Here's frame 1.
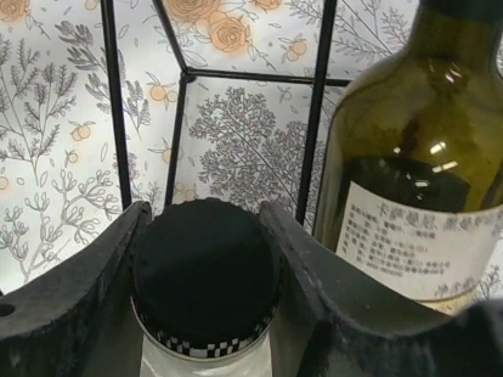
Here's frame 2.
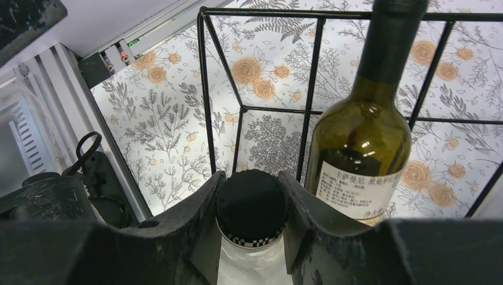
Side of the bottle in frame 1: right.
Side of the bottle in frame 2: right.
